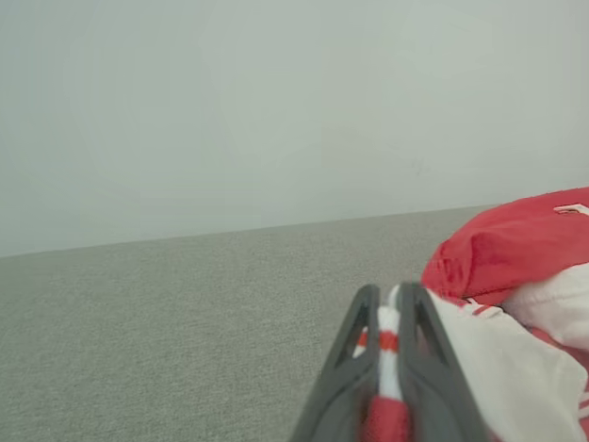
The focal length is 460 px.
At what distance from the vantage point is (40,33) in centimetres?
56.4

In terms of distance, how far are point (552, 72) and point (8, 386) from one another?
0.69m

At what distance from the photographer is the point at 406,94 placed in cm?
60.8

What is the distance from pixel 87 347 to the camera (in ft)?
1.00

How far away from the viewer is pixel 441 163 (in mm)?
644

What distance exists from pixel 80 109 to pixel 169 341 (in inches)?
15.36

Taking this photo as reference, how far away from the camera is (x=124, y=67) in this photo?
57.9 cm

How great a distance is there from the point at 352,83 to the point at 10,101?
39.0 centimetres

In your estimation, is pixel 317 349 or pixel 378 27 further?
pixel 378 27

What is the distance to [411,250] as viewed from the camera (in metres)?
0.38

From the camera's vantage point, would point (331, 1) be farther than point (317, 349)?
Yes

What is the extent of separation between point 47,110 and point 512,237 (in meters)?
0.54

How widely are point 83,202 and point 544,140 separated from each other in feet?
2.09

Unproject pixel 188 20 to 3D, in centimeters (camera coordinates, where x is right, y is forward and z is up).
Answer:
(-11.3, 56.7, 22.1)

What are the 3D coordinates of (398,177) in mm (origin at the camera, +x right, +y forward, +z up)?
(148, 646, 62)

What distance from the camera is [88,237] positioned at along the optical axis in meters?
0.64

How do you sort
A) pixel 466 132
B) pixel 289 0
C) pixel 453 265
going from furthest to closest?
pixel 466 132 > pixel 289 0 > pixel 453 265

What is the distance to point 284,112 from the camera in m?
0.61

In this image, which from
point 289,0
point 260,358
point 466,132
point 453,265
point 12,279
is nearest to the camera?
point 453,265

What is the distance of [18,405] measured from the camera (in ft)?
0.87

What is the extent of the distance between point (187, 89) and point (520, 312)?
47.6 cm

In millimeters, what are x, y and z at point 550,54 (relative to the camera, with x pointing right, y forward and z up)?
(351, 603, 233)

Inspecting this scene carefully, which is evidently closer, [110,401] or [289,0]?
[110,401]
